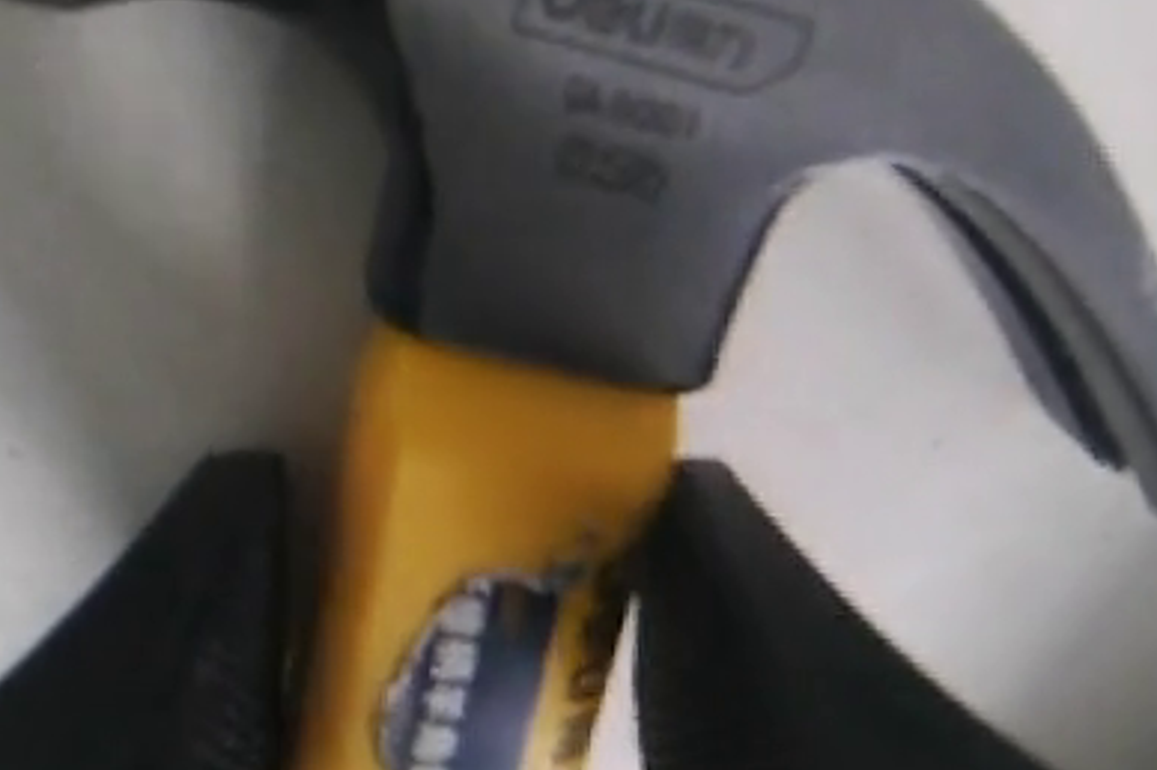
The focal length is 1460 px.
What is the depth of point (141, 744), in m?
0.088
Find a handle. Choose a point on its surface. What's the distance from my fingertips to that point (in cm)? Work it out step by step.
Where the fingertips would meet: pixel (476, 563), depth ≈ 12.0 cm
Handle: pixel (499, 484), depth ≈ 10.1 cm
Ahead = object depth − fingertip depth = 10.1 − 12.0 = -1.9 cm
Right of the fingertips ≈ 0.1 cm
Down from the fingertips ≈ -1.0 cm
Distance = √(ahead² + right² + down²) = √((-1.9)² + 0.1² + (-1.0)²) = 2.1 cm
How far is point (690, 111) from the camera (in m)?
0.097
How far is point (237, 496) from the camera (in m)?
0.108
